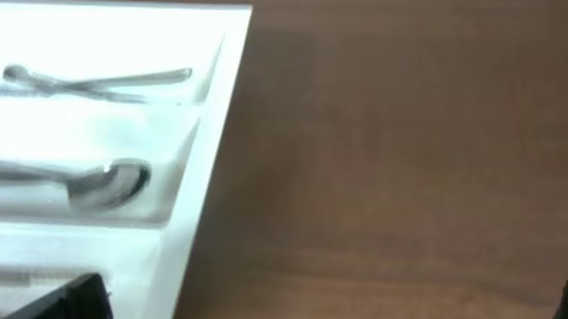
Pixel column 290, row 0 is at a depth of 50 cm.
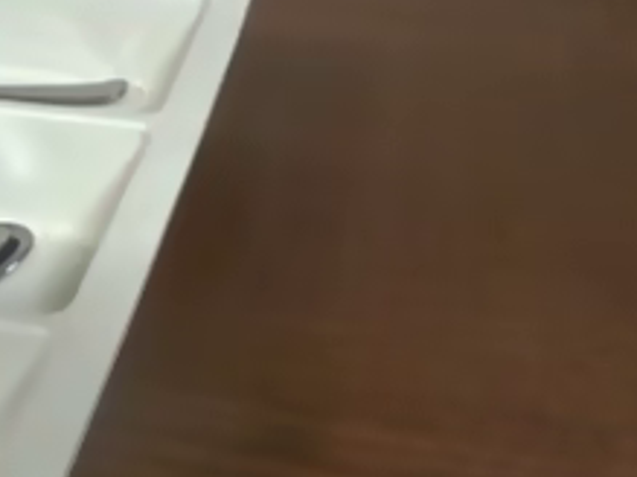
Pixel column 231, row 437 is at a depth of 30 cm.
